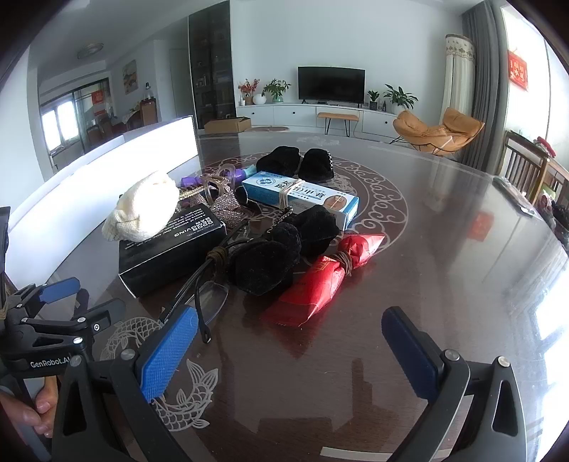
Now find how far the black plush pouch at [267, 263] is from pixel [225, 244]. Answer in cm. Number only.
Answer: 5.0
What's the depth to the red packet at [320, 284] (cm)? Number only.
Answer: 14.0
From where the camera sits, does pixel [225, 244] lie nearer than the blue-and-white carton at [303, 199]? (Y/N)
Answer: Y
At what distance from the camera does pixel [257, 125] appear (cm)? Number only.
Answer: 277.6
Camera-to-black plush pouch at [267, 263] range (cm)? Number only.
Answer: 14.7
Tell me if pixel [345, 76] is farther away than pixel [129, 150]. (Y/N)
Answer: Y
